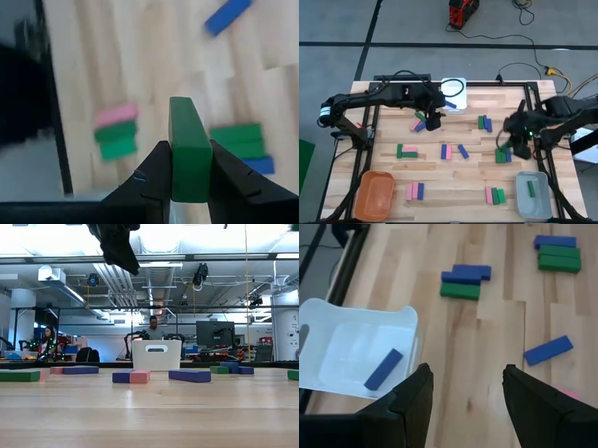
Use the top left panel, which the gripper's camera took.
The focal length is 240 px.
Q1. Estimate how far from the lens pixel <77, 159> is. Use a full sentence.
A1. The distance from the camera to pixel <77, 159> is 44.0cm.

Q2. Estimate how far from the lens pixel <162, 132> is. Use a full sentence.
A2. The distance from the camera to pixel <162, 132> is 38.4cm.

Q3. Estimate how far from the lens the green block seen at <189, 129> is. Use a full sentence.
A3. The distance from the camera to the green block seen at <189, 129> is 10.6cm.

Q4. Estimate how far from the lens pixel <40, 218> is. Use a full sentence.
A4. The distance from the camera to pixel <40, 218> is 3.6cm.

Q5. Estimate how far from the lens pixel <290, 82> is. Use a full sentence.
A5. The distance from the camera to pixel <290, 82> is 31.8cm.

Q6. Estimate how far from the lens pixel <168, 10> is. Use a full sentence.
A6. The distance from the camera to pixel <168, 10> is 37.8cm.

